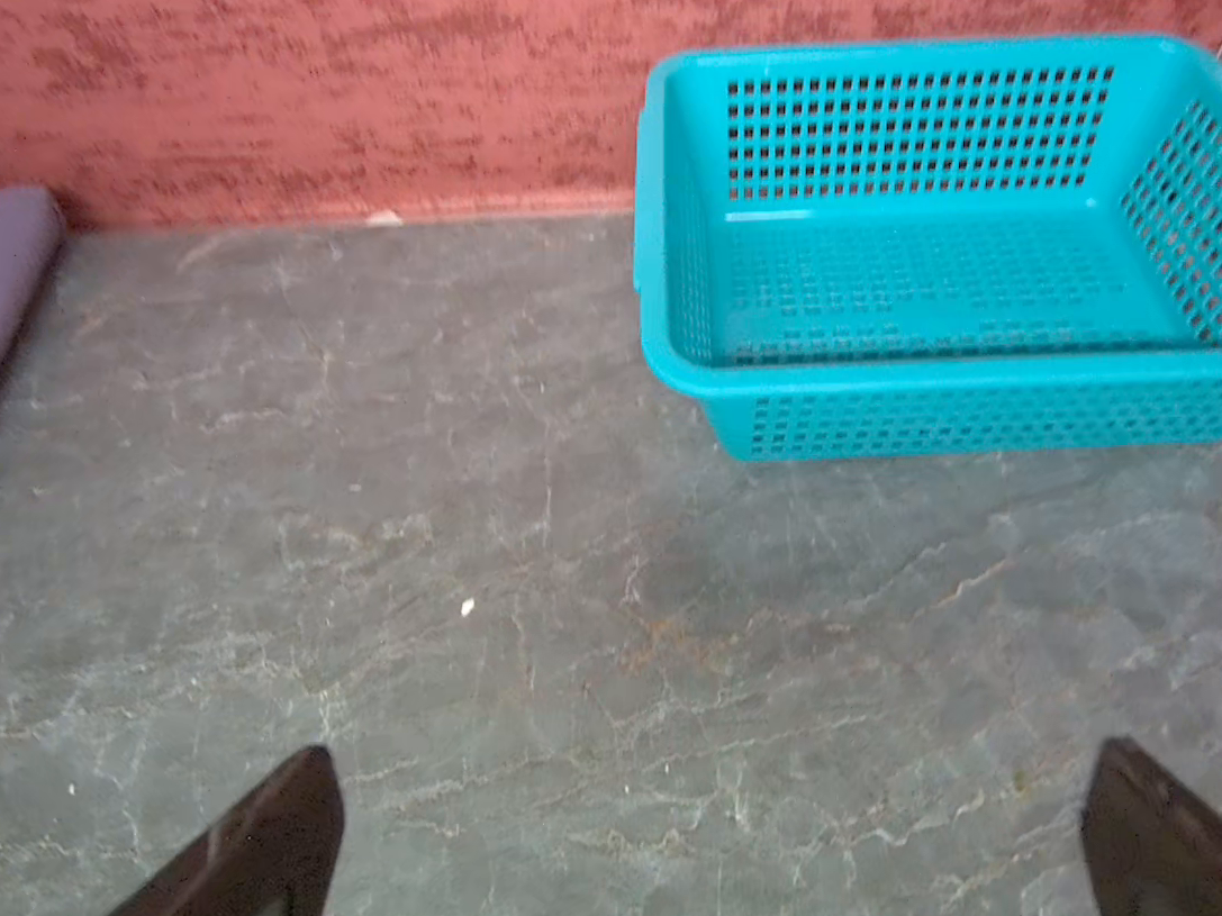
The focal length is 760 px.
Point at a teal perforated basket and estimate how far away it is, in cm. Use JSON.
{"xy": [965, 244], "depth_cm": 52.0}
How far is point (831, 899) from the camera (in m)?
0.294
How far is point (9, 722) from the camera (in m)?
0.339
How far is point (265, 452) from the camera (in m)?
0.428
